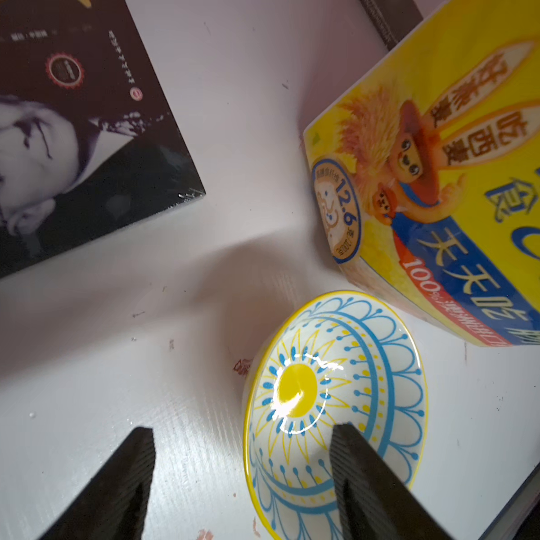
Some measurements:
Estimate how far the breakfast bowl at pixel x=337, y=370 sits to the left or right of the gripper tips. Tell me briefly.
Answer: About 6.4 cm to the right, I think.
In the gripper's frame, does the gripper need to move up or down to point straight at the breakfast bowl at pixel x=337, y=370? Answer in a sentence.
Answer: Move down.
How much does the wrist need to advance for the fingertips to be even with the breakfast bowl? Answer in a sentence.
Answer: It's 9.2 cm.
